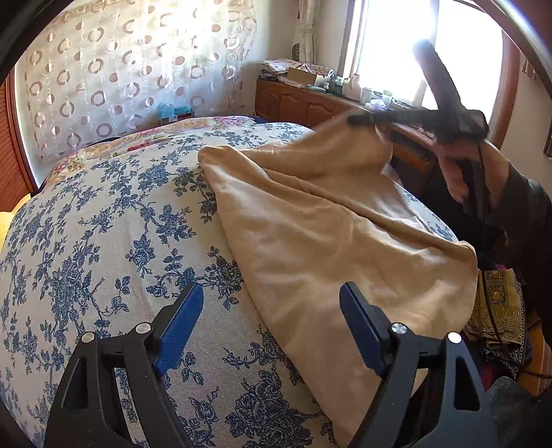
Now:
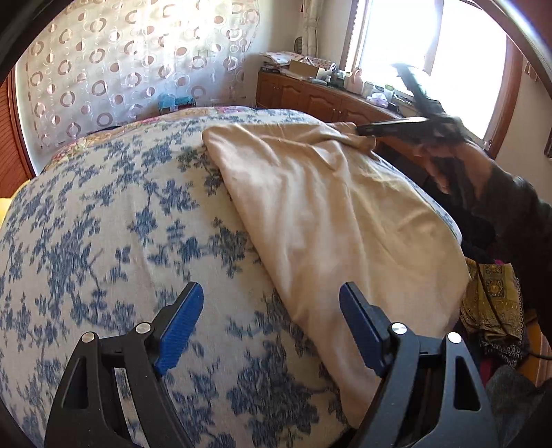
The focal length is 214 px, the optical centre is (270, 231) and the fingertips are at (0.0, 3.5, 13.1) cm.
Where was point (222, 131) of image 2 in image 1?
[216, 152]
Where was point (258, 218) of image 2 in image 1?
[254, 249]
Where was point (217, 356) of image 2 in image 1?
[216, 385]
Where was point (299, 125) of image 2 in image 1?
[297, 142]
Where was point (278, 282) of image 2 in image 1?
[273, 314]
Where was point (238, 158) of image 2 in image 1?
[232, 182]
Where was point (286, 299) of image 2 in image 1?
[280, 331]
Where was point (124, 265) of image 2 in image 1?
[124, 296]
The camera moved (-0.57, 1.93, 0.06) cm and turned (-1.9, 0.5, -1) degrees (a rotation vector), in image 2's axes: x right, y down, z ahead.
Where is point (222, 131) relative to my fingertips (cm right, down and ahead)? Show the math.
Same point in image 1: (216, 152)
Lens distortion: too large to triangulate
Depth ≈ 27.2 cm
Right of the camera ≈ -6.8 cm
Down from the camera ≈ -14.2 cm
Offset = (right, down, depth) - fingertips = (-6.8, -14.2, 27.2) - (0.0, 3.5, 13.1) = (-6.8, -17.7, 14.1) cm
Between the fingers? no
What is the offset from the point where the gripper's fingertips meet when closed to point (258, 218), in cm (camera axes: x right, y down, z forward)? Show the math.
Same point in image 1: (254, 249)
Lens distortion: small
Corrected for the turn = (254, 249) rotated by (1.9, -0.5, 1) degrees = (252, 242)
Disparity in y = 242 - 218 = 24 px
Pixels from centre = 242 - 231 = 11 px
Depth = (focal length · move down - pixels from centre · move ahead) / disparity = (214 · 1.93 - 11 · 0.06) / 24 = (413.02 - 0.66) / 24 = 412.36 / 24 = 17.2 cm
Right of the camera = (x - centre x) · depth / focal length = (258 - 270) · 17.2 / 214 = -1.0 cm
Down from the camera = (y - centre y) · depth / focal length = (218 - 231) · 17.2 / 214 = -1.0 cm
Offset = (right, down, depth) - fingertips = (-1.0, -1.0, 17.2) - (0.0, 3.5, 13.1) = (-1.0, -4.5, 4.1) cm
Between the fingers? no
